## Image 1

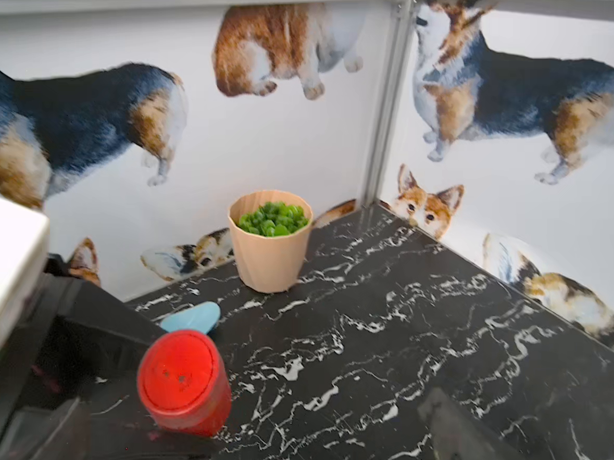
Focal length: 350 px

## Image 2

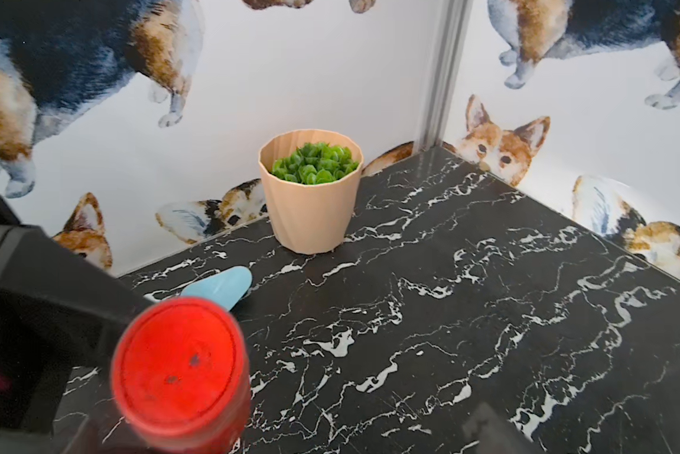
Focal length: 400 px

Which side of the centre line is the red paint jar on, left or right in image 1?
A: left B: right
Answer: A: left
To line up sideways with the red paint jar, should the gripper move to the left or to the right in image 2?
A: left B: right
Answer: A: left
